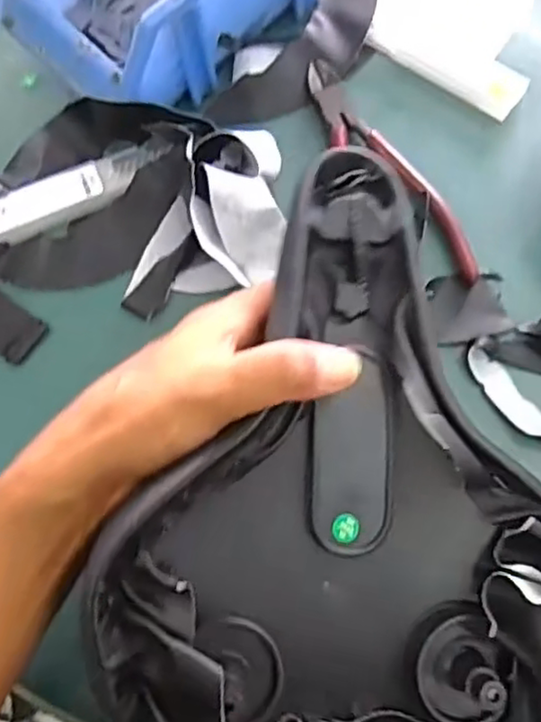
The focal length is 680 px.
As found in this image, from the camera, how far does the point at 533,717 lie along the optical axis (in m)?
0.264

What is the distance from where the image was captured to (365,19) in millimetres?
397

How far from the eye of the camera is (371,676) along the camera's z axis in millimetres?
270

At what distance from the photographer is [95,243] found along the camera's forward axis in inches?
14.83

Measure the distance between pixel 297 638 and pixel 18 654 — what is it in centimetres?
10.6

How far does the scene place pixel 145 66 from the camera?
347mm

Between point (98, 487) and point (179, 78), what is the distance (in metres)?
0.243

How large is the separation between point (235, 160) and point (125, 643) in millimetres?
254

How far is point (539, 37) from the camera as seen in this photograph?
397 millimetres

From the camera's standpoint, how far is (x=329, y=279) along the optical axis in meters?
0.271

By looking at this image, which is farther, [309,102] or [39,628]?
[309,102]

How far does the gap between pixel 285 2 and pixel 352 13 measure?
42 mm

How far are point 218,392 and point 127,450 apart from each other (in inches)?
1.60

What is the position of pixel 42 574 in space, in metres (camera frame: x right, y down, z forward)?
(-0.083, 0.078, 0.257)

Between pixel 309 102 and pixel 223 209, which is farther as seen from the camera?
pixel 309 102

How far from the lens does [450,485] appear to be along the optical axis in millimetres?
268

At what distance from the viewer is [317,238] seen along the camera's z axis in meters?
0.268

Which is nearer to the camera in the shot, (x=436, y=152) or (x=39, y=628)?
(x=39, y=628)

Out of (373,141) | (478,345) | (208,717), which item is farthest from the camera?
(373,141)

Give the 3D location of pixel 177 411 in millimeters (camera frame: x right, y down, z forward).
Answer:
(-32, 17, 238)

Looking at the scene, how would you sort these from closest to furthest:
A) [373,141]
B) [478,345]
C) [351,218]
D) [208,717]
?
[208,717] < [351,218] < [478,345] < [373,141]

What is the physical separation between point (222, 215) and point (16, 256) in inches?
4.77

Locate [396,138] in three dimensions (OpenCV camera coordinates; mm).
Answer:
(74, -130, 384)
